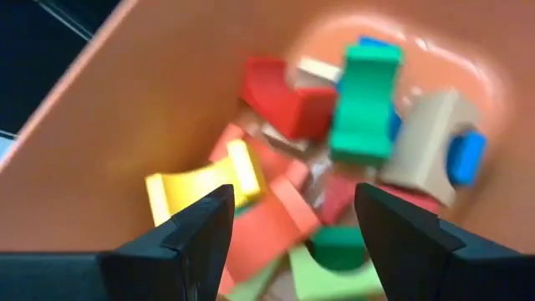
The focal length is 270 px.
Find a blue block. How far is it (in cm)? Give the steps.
Position in the image: (469, 143)
Edge pixels: (455, 184), (472, 130)
Apparent span = √((472 - 455)² + (184 - 130)²) = 57 px
Actual span ≈ 3.1 cm
Distance = focal length × actual span / apparent span = 270 × 3.1 / 57 = 14.7 cm
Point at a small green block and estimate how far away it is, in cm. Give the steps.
Position in the image: (337, 241)
Edge pixels: (338, 227), (338, 270)
Apparent span = 270 - 227 = 43 px
Actual span ≈ 2.3 cm
Distance = focal length × actual span / apparent span = 270 × 2.3 / 43 = 14.4 cm
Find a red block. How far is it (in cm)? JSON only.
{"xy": [298, 109], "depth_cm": 14.8}
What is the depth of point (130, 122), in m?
0.139
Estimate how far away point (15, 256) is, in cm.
3.6
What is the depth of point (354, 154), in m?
0.139
